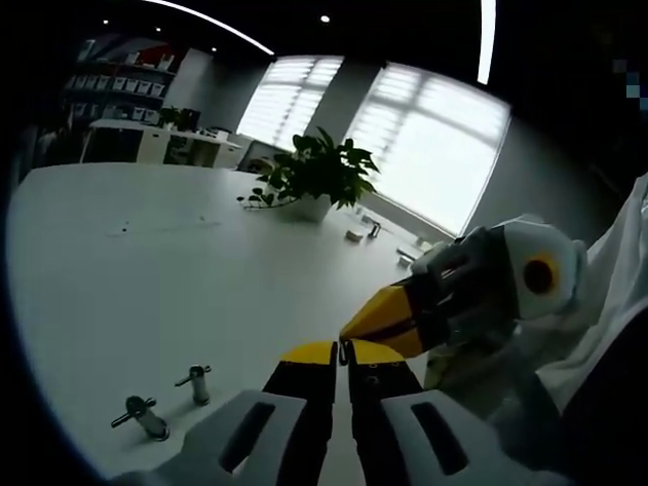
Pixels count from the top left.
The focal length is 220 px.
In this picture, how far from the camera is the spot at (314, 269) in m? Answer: 0.52 metres.
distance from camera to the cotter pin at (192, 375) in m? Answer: 0.13 metres.
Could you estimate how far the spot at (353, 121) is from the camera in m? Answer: 2.43 metres.
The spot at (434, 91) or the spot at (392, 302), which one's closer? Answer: The spot at (392, 302).
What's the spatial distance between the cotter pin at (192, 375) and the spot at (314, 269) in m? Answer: 0.41 metres.
